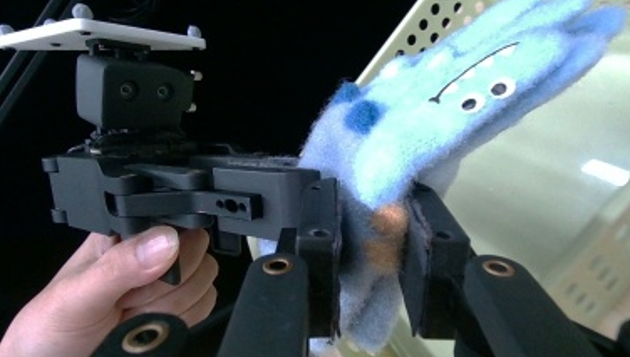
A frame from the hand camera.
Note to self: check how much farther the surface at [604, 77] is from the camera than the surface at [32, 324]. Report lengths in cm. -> 6.6
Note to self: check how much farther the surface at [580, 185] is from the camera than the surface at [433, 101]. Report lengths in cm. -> 12.2
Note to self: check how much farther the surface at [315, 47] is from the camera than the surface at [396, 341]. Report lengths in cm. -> 60.4
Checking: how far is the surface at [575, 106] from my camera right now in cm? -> 23.2
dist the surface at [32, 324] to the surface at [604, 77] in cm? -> 34.0
